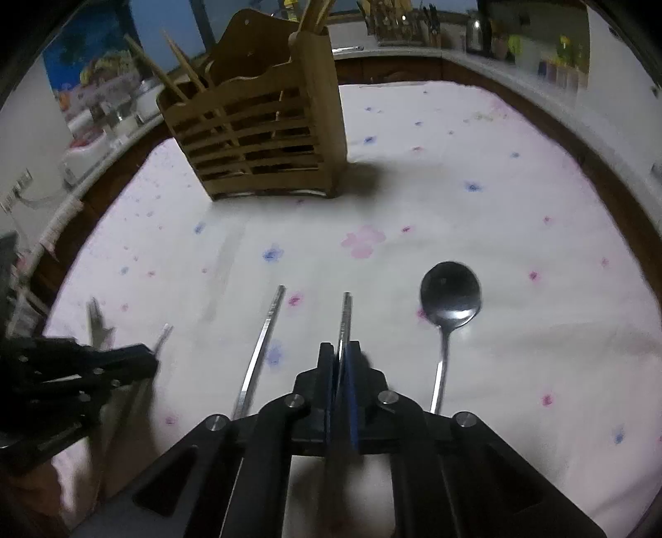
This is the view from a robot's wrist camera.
depth of point (454, 422)
Answer in a sentence.
=> It's about 6.5 centimeters away.
Need depth of the long metal handle at (265, 339) from the camera. Answer in a sentence.
=> The long metal handle at (265, 339) sits about 13.8 centimeters away.
Is distance camera to point (518, 240) smaller than 10 centimeters? (yes/no)
=> No.
Say how far the spoon at (450, 294) is from the long metal handle at (265, 339). Answer in a sentence.
=> I'd say 10.4 centimeters.
Estimate how far from the lens point (324, 357) is. Tell me briefly.
=> Roughly 10.7 centimeters.
Quick one: point (425, 128) or the spoon at (450, 294), which is farther out from the camera? Answer in a sentence.
=> The farther one is point (425, 128).
Checking: how far is point (338, 216) from my camera right now? Answer in a sentence.
=> The depth is 18.5 centimeters.
Please report the distance between the lens and point (237, 444). Tell me briefly.
=> Close to 6.1 centimeters.
